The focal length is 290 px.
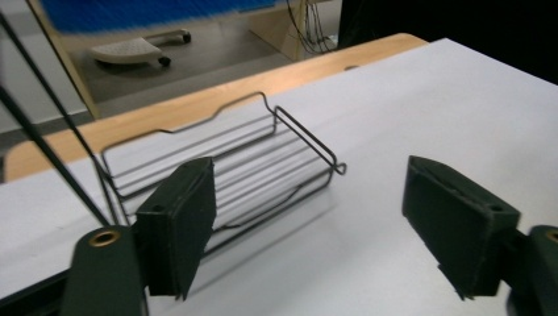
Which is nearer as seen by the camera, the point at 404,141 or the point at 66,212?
the point at 66,212

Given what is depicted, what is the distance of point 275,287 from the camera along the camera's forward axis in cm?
24.2

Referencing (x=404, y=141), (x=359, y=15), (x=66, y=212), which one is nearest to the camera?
(x=66, y=212)

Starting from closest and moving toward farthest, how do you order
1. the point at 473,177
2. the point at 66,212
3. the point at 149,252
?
the point at 149,252 → the point at 66,212 → the point at 473,177

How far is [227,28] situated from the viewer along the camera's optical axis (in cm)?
213.5

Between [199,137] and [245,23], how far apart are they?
2.120 meters

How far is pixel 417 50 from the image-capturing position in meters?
0.582

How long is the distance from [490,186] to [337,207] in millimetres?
188

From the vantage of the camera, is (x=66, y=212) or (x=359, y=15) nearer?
(x=66, y=212)

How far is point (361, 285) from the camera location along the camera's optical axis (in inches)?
9.67

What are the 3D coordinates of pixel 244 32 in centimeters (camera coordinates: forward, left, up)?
(209.6, 26.0, 92.7)

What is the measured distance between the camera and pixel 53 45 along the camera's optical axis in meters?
1.070

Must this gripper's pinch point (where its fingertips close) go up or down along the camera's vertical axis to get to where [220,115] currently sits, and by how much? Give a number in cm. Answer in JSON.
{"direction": "up", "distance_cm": 6.9}

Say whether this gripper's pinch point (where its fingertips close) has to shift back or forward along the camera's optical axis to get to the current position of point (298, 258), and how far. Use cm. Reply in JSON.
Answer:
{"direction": "forward", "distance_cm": 14.7}

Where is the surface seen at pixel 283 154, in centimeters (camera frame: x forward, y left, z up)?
(35.4, -0.5, 0.4)

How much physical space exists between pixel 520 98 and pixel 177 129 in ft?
1.786

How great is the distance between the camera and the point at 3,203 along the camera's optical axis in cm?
28.9

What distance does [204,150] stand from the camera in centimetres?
35.5

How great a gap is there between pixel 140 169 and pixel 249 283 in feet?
0.614

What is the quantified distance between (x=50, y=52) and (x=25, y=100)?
0.732ft

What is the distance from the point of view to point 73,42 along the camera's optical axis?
1.112 m

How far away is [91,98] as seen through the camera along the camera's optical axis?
51.25 inches

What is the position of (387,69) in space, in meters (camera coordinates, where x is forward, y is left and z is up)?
(0.521, -0.198, 0.163)

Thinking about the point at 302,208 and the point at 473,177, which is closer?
the point at 302,208

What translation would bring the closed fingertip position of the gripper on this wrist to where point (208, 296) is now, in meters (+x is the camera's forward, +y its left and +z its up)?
(0.121, 0.068, -0.107)

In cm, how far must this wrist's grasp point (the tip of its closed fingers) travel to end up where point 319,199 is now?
20.1

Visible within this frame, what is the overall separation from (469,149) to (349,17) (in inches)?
52.06
